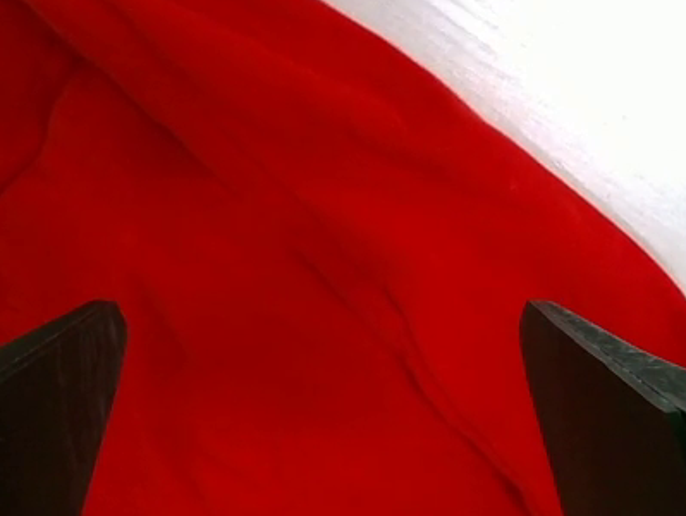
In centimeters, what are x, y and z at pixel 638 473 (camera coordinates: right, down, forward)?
(4.1, 3.0, 9.4)

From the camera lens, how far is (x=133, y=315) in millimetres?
211

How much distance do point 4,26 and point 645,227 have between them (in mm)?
203

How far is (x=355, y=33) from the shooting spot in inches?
7.45

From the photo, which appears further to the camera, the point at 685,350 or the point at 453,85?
the point at 685,350

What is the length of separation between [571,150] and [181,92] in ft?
0.389

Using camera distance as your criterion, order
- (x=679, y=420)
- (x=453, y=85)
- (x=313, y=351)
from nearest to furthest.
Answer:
(x=679, y=420) < (x=453, y=85) < (x=313, y=351)

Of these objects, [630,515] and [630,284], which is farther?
[630,284]

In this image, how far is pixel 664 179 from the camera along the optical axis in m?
0.212

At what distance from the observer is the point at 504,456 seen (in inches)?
9.33

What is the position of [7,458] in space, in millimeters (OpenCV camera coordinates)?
(-50, 30, 101)

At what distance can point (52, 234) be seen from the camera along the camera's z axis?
201 millimetres

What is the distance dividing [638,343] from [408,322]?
3.10 inches

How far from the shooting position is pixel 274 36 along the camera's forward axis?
7.41 inches

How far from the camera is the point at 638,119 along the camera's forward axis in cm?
20.5

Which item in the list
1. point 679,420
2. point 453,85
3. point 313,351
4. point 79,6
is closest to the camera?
point 679,420

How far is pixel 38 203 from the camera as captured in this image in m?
0.198

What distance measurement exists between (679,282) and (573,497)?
5.07 inches

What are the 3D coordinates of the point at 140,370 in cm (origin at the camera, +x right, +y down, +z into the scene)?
(-6.5, 3.6, 21.8)

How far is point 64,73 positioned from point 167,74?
0.102 ft

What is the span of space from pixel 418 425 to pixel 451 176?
87 millimetres

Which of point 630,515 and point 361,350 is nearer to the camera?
point 630,515

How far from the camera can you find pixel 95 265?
0.673 ft
